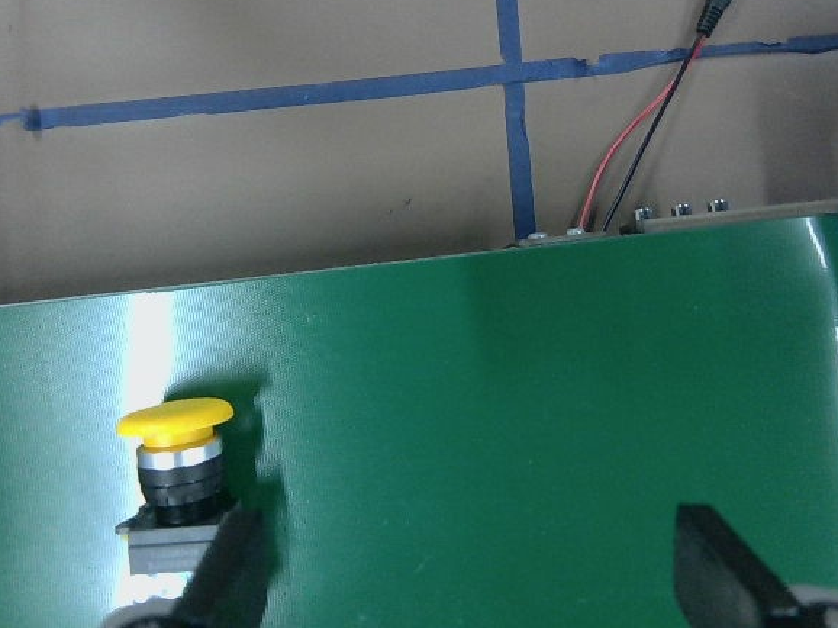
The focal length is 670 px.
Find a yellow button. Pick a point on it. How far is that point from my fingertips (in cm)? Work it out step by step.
Where the fingertips would meet: pixel (465, 522), depth ≈ 16.0 cm
Yellow button: pixel (173, 424), depth ≈ 24.3 cm
Ahead = object depth - fingertip depth = 24.3 - 16.0 = 8.3 cm
Right of the fingertips ≈ -9.9 cm
Down from the fingertips ≈ -0.6 cm
Distance = √(ahead² + right² + down²) = √(8.3² + (-9.9)² + (-0.6)²) = 12.9 cm
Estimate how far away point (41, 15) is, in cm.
33.5
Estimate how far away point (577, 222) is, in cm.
32.4
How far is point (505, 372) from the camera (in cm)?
25.3
